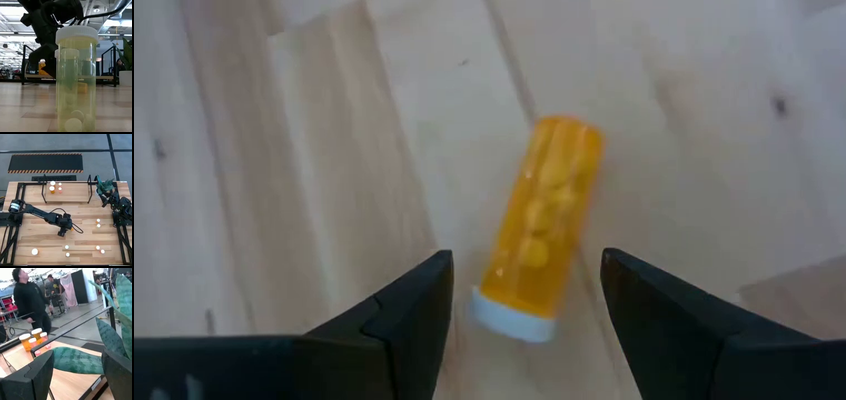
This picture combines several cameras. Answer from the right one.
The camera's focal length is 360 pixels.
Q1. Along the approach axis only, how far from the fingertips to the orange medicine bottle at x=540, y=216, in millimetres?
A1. 5 millimetres

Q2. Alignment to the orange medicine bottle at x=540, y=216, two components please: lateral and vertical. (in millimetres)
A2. right by 4 millimetres, up by 14 millimetres

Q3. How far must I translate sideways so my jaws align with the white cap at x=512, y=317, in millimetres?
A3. left by 4 millimetres

